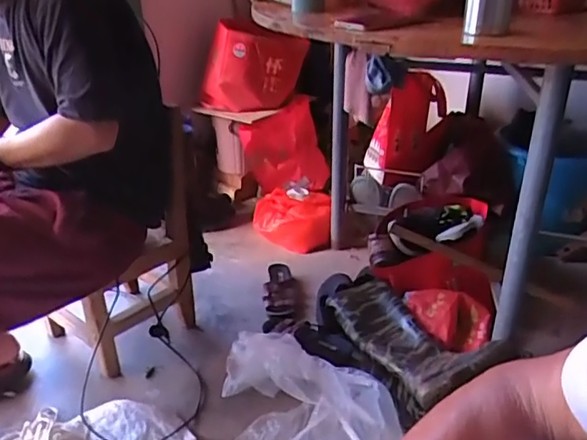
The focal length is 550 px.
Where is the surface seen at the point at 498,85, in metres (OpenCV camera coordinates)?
(0.611, -0.401, 1.644)

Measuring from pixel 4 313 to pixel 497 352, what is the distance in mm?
999

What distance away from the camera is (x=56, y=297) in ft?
3.482

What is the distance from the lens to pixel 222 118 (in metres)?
1.875

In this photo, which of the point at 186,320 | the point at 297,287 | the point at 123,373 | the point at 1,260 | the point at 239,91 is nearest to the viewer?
the point at 1,260

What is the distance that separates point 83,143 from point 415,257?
2.851ft

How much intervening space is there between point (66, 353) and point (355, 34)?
42.00 inches

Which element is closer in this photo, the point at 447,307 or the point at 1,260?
the point at 1,260

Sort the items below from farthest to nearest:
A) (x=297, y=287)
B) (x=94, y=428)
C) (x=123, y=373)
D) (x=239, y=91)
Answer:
(x=239, y=91) > (x=297, y=287) > (x=123, y=373) > (x=94, y=428)

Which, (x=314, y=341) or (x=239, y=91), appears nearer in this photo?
(x=314, y=341)

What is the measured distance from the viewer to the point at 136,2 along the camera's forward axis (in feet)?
5.655

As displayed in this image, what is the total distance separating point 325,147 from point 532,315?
96.5cm

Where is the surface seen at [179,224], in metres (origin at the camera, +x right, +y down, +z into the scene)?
(-0.278, 0.011, 1.341)

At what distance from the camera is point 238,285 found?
5.429 feet

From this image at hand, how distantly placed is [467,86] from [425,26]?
93.8cm

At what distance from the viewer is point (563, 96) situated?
3.288 feet

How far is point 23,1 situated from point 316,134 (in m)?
1.246

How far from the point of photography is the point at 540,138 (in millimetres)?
1015

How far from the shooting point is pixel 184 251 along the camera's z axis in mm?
1349

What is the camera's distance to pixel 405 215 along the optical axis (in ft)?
5.073

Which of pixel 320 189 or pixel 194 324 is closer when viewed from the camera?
pixel 194 324

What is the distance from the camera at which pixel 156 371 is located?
1283 millimetres

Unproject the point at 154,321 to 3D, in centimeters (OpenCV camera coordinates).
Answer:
(-32.2, 23.5, 127.5)
